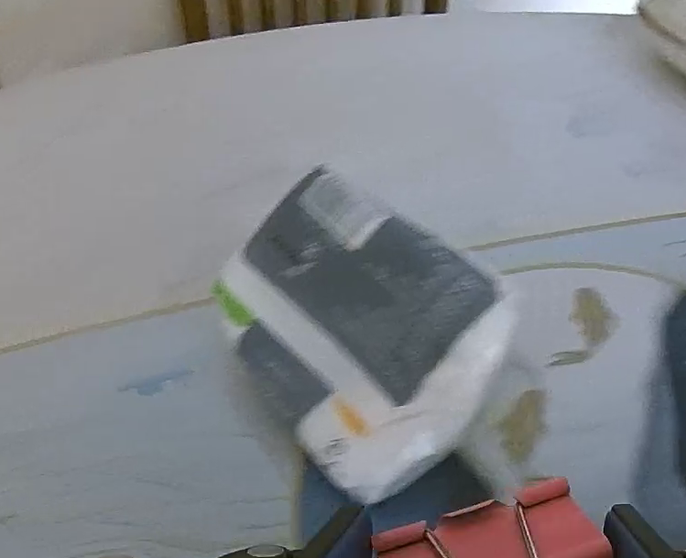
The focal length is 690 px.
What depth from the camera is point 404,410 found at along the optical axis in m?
0.24

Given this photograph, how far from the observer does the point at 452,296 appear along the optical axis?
0.767ft

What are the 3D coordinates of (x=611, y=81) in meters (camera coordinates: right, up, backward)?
(0.193, 0.152, -0.470)

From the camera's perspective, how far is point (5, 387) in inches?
11.62

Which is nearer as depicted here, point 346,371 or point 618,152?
point 346,371

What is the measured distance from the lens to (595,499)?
232 millimetres

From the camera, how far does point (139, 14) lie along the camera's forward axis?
1.11m

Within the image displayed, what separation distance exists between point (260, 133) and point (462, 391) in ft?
0.85

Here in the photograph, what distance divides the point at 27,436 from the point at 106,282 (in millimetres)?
94

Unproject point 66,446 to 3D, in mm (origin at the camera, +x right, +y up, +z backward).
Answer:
(-120, -66, -269)

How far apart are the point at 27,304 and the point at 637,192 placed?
0.34 meters

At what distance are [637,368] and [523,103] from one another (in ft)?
0.76

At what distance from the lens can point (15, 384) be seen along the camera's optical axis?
296mm

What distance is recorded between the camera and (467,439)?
0.843 feet

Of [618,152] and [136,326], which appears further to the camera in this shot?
[618,152]

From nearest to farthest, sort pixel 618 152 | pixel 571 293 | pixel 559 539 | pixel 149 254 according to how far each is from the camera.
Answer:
pixel 559 539 → pixel 571 293 → pixel 149 254 → pixel 618 152

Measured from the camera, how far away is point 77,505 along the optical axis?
9.74 inches

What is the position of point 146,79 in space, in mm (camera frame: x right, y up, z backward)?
(-157, 155, -505)

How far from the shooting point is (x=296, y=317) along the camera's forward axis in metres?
0.27

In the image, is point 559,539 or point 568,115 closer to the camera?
point 559,539

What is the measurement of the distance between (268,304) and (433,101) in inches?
9.36

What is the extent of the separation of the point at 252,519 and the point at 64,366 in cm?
12.5

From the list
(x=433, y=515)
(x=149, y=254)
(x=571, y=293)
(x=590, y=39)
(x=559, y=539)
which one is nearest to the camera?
(x=559, y=539)
